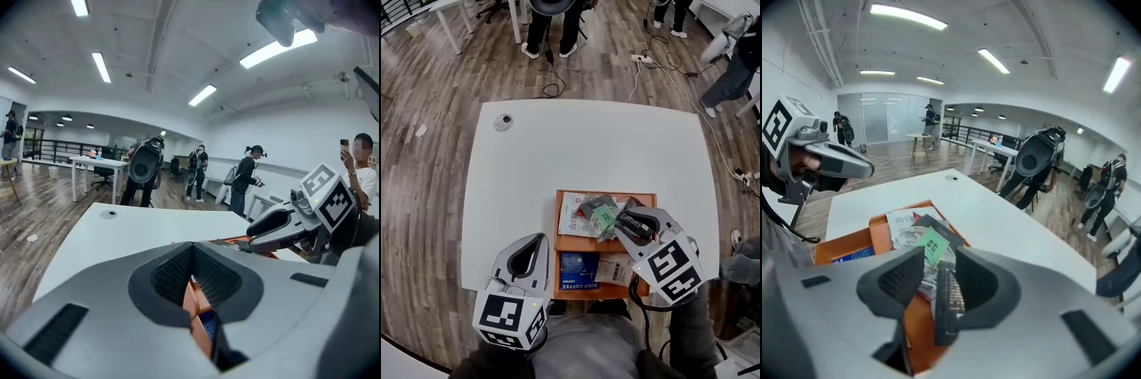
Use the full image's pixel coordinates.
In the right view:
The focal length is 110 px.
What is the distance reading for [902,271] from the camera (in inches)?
2.71

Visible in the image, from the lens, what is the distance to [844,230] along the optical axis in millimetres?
204

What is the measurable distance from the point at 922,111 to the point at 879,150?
300.4 centimetres

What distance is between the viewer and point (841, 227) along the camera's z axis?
210 millimetres

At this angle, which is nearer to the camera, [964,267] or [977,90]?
[964,267]

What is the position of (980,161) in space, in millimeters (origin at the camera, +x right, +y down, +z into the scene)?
(945, -891, 3520)

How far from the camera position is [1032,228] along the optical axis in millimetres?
326

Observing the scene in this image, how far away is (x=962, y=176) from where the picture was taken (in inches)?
22.74

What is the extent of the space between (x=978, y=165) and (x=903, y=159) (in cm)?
212.1

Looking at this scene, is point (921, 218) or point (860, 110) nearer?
point (921, 218)

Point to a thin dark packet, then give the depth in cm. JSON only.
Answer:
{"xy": [946, 295], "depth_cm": 8.7}

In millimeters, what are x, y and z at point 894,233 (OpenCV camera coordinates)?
(-86, 66, 149)

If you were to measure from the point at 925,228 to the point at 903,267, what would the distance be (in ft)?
0.279

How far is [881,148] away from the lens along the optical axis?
3.504 metres

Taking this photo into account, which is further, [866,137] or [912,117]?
[912,117]

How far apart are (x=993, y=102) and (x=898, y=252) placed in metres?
5.189

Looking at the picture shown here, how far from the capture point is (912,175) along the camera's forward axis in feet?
7.033

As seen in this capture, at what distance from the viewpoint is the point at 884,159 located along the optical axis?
8.697 feet
